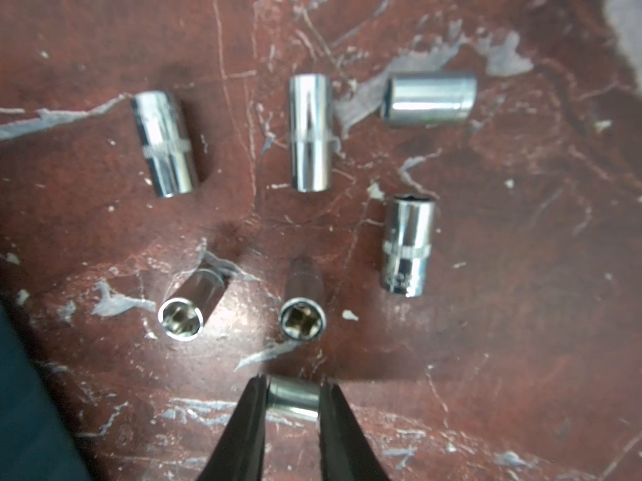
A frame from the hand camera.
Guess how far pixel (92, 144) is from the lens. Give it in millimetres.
approximately 77 millimetres
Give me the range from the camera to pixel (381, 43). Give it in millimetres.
approximately 72 millimetres
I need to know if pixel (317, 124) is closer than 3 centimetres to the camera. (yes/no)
no
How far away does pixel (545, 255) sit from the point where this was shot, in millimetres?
approximately 91 millimetres
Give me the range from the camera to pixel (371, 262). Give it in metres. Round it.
approximately 0.09 metres
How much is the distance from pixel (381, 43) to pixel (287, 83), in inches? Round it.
approximately 1 inch
